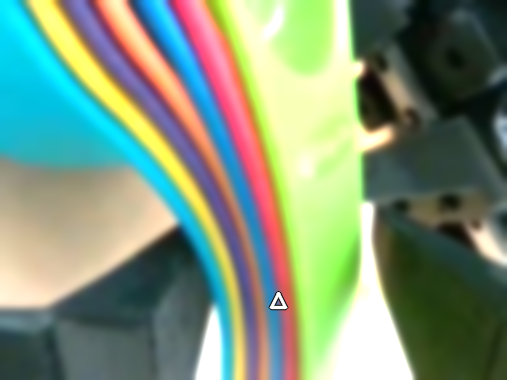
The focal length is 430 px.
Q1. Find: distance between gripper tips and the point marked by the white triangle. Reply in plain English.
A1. The distance from the fingertips to the point marked by the white triangle is 27 mm.

